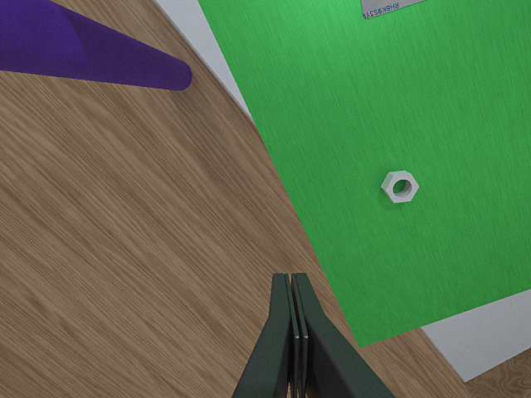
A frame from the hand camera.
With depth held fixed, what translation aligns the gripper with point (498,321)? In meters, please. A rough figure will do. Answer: Right by 0.24 m, down by 0.15 m.
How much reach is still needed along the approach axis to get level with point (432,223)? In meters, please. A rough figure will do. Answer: 0.19 m.
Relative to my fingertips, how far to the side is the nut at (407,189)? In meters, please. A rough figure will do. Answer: Right by 0.13 m.
